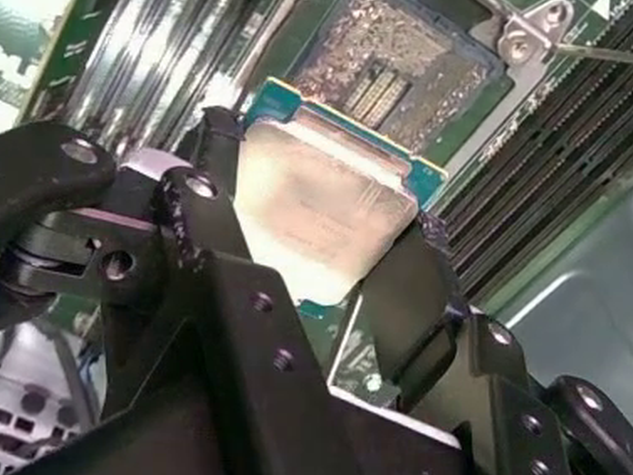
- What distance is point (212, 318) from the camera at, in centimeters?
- The camera is 8.1 centimeters from point (212, 318).
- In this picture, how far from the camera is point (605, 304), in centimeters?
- It's roughly 21.5 centimeters from the lens.
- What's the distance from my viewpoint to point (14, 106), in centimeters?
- Approximately 19.8 centimeters.
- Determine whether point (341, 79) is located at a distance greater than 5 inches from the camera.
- Yes.
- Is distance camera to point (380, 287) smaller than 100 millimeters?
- No.
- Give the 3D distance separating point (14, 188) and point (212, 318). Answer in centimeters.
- They're about 3.2 centimeters apart.
